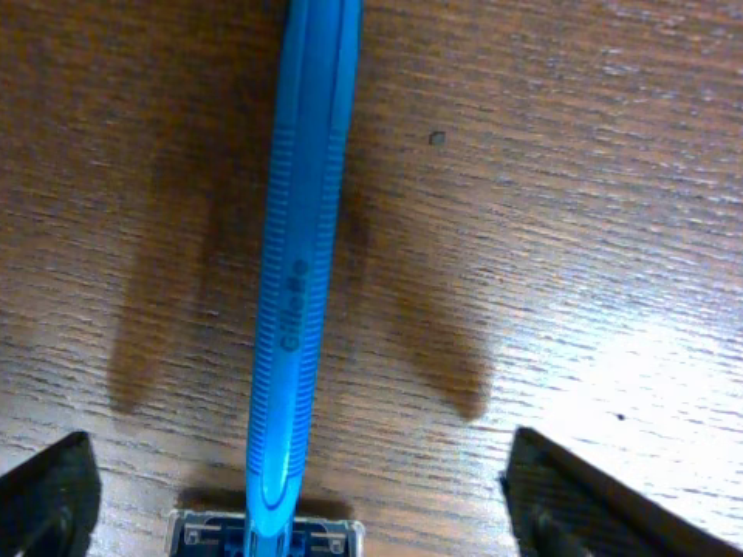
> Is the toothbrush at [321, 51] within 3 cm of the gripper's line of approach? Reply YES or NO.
NO
